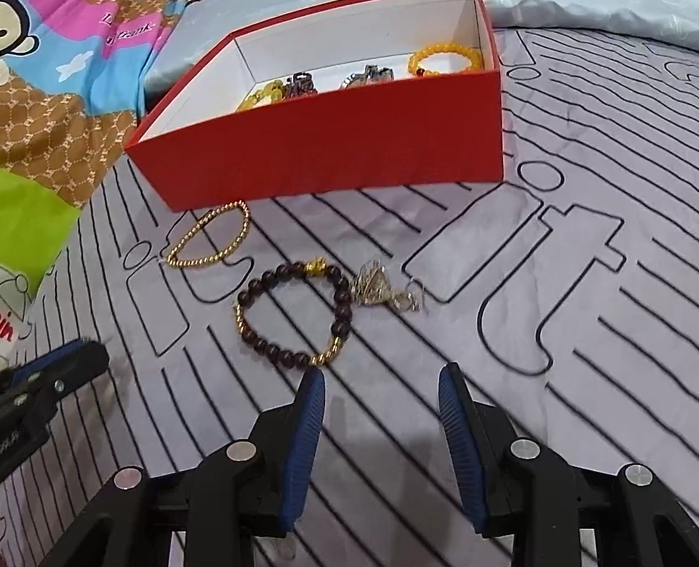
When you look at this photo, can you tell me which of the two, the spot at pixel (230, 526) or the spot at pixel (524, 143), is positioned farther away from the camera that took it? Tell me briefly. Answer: The more distant is the spot at pixel (524, 143).
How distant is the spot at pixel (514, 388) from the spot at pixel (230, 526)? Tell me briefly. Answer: approx 11.5 centimetres
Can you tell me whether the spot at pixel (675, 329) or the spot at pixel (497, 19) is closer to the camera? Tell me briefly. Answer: It looks like the spot at pixel (675, 329) is nearer.
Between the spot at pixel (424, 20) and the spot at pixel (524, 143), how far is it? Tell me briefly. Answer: I'd say 16.2 centimetres.
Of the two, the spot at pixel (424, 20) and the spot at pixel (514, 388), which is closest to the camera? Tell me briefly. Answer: That's the spot at pixel (514, 388).
